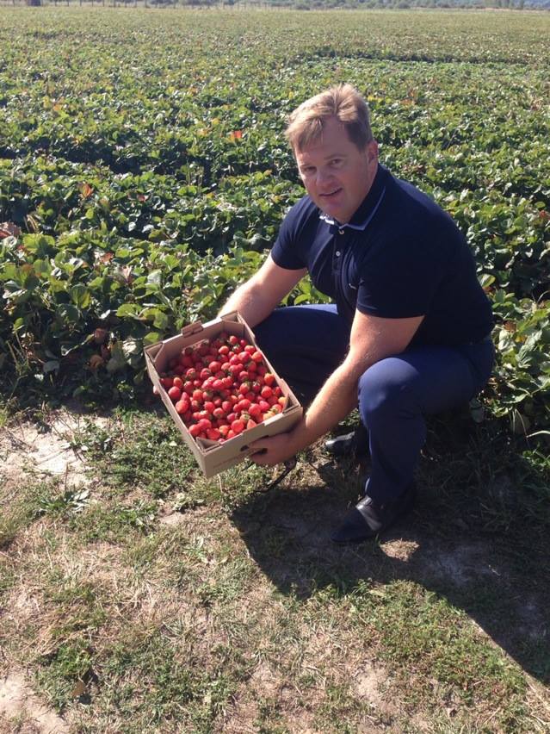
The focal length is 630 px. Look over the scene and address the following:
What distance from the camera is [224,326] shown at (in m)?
3.60

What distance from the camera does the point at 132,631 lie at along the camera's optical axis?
2.79 meters

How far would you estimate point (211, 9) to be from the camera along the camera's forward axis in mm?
56562

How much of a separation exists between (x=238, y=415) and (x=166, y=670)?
118 cm

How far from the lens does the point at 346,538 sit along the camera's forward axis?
323 cm

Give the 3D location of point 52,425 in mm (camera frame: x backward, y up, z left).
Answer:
(-4121, -381, 1455)

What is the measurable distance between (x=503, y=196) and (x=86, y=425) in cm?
498

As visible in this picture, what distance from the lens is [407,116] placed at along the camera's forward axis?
36.4ft

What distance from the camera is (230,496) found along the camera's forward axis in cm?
355

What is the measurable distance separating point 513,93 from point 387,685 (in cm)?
1471

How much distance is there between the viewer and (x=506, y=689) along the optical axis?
2561 millimetres

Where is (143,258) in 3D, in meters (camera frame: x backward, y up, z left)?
(-5.19, 0.89, 1.09)

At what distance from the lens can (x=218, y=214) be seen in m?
6.03

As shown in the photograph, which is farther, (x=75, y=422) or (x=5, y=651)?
(x=75, y=422)

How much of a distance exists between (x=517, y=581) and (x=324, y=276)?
181cm

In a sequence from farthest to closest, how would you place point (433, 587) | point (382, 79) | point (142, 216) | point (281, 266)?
point (382, 79) > point (142, 216) > point (281, 266) > point (433, 587)

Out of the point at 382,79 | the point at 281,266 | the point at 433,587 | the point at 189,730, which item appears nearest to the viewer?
the point at 189,730

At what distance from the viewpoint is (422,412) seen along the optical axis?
3.07m

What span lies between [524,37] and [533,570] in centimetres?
3538

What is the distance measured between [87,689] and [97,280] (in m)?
2.89

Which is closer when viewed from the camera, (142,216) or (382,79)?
(142,216)

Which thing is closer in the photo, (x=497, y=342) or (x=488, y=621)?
(x=488, y=621)

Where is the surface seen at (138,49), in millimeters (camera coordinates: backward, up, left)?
(-21188, 10686, 4611)
